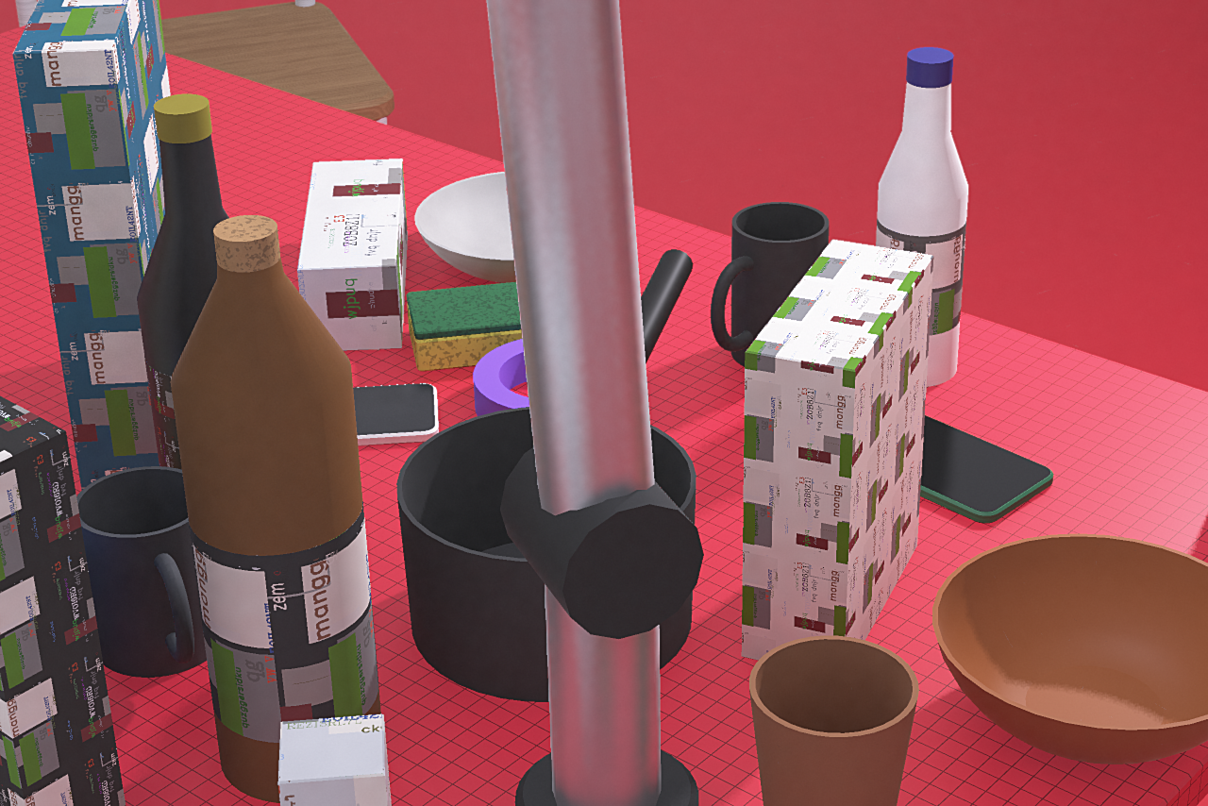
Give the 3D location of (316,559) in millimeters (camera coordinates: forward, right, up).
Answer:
(1111, -142, -77)

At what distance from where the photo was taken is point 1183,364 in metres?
3.149

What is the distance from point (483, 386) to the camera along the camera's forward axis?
1.518 meters

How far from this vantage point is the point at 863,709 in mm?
1113

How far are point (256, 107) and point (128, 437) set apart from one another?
66.2 centimetres

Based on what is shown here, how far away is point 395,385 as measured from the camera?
5.099 ft

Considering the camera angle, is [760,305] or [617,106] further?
[760,305]

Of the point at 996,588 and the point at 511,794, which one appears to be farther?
the point at 996,588

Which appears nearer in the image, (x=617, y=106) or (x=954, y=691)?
(x=617, y=106)

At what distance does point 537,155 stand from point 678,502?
1.404 ft

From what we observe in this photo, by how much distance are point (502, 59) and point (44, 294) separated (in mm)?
882

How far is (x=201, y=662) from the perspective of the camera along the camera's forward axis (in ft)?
4.223

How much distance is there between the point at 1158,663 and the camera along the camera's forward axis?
4.118 ft

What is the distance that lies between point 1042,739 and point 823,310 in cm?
25.6

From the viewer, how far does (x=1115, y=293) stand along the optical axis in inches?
131.78

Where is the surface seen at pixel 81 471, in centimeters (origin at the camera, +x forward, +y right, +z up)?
(144.7, -33.6, -4.4)

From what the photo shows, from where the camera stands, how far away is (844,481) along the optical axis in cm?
119.9
